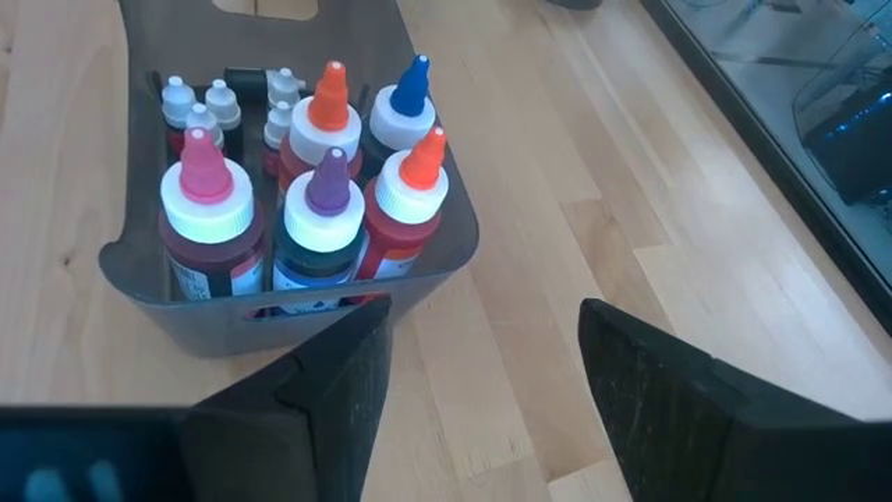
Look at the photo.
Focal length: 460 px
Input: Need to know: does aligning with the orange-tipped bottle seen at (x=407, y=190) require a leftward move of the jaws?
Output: Yes
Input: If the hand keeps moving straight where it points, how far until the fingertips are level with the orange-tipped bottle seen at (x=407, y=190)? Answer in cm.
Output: It's 6.4 centimetres.
